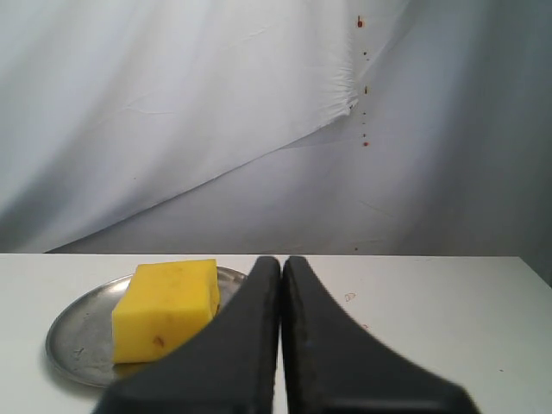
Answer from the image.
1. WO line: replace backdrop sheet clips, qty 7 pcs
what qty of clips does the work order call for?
It calls for 7 pcs.
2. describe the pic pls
A dark gripper reaches over a white table where a yellow block sits on a round grey metal plate, with a pale sheet hanging behind.
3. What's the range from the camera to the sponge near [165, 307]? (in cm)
46.3 centimeters.
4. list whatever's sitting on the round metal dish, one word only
Block
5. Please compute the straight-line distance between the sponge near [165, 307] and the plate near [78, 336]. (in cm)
13.6 centimeters.
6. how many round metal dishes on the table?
Just one
